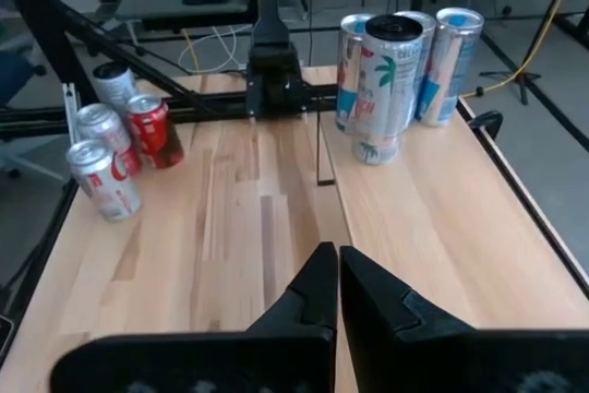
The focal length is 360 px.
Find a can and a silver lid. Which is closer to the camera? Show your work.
Can: pixel (98, 169), depth ≈ 48.2 cm
Silver lid: pixel (144, 103), depth ≈ 56.2 cm
Depths: 48.2 < 56.2
Answer: can
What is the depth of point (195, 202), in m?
0.588
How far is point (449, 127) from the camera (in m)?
0.478
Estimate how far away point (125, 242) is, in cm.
53.6
